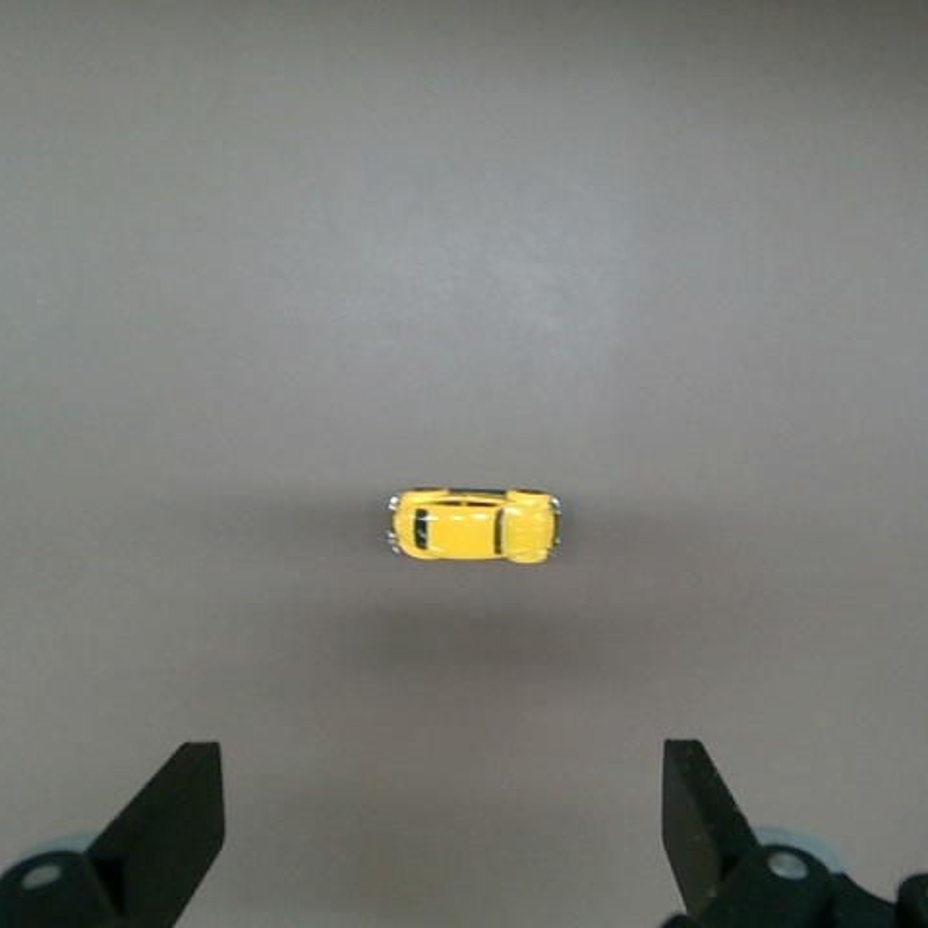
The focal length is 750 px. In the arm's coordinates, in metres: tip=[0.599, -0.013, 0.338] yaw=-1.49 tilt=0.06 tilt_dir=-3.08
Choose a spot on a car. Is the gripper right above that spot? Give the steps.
Car: at (472, 522)
Going straight down, the gripper lands at: (475, 501)
Offset right in the image ≈ -0.002 m
Offset up in the image ≈ -0.012 m
Image right, in the arm's axes = (cos(yaw), sin(yaw)) = (cos(-1.49), sin(-1.49)) = (0.081, -0.997)
Image up, in the arm's axes = (-sin(yaw), cos(yaw)) = (0.997, 0.081)
Move = offset right * image right + offset up * image up = -0.002 * (0.081, -0.997) + (-0.012) * (0.997, 0.081) = (-0.012, 0.001) m
Target = tip + move = (0.599, -0.013) + (-0.012, 0.001) = (0.587, -0.012) m
Length of the move = sqrt((-0.012)^2 + 0.001^2) = 0.012 m
Lined up (within 0.02 m)? 0.012 < 0.02, so yes
